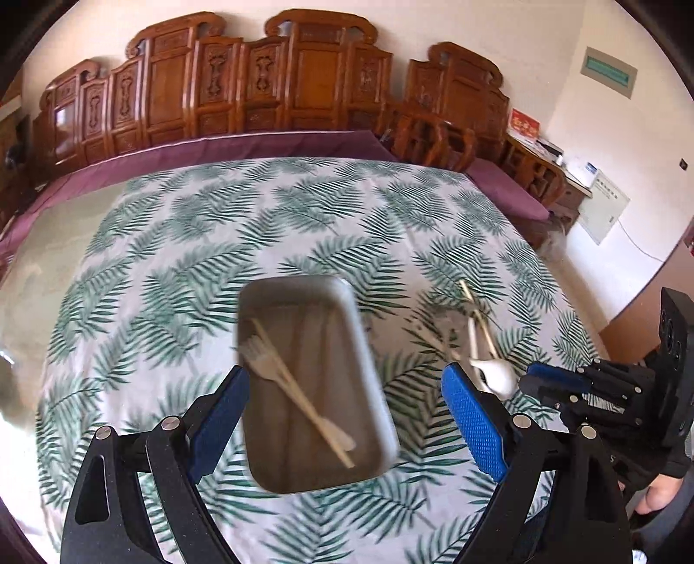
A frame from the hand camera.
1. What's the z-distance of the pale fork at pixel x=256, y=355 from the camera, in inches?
~10.0in
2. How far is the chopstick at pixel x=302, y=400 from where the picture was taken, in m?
~0.251m
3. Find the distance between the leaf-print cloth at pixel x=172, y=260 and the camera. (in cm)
~33.6cm
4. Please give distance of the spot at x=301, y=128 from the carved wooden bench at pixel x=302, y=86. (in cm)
~21.4cm
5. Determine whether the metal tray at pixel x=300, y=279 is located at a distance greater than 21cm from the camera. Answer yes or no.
yes
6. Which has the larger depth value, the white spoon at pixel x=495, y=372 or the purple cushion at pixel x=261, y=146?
the purple cushion
